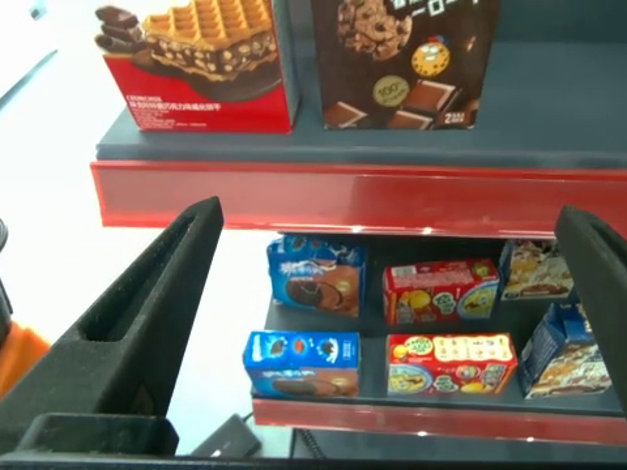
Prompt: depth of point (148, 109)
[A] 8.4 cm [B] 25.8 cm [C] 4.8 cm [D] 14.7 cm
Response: [B]

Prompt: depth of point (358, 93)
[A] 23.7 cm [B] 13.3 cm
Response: [A]

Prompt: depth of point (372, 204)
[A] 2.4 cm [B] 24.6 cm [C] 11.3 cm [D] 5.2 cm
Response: [B]

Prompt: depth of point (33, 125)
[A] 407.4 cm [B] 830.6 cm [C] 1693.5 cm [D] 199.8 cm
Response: [D]

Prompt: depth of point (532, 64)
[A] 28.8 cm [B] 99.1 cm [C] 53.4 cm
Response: [A]

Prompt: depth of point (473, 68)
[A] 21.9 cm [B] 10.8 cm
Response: [A]

